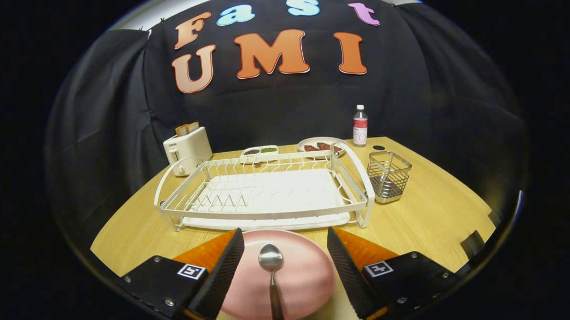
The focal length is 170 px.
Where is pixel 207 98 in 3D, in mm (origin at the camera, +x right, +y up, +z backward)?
(-392, 362, -722)

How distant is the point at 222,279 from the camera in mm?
74

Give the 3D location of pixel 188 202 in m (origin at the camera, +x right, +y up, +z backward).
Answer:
(-0.231, -0.116, -0.340)

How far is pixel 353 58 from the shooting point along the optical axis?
620 mm

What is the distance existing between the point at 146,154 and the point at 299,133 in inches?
34.34

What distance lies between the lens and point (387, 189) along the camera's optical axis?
11.93 inches

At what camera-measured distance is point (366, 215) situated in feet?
0.77

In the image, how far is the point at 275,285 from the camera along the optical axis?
0.535 feet

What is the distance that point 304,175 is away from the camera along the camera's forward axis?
1.533ft

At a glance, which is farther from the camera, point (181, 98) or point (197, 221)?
point (181, 98)

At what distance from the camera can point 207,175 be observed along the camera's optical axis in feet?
1.54

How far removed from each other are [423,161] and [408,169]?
1.009 ft

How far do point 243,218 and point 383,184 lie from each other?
287mm

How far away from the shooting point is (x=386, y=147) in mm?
611

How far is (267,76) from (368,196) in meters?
0.71

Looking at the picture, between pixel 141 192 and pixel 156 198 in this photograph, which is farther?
pixel 141 192

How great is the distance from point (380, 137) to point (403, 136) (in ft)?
0.59

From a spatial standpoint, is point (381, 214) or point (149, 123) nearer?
point (381, 214)

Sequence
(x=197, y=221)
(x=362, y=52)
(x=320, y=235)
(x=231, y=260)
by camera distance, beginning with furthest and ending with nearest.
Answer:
1. (x=362, y=52)
2. (x=197, y=221)
3. (x=320, y=235)
4. (x=231, y=260)

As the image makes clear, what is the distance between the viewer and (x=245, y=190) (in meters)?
0.41

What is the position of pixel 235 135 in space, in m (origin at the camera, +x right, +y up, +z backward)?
(-0.250, 0.142, -0.807)

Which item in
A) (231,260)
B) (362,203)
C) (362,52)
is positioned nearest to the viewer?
(231,260)

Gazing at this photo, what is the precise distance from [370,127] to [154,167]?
1239mm
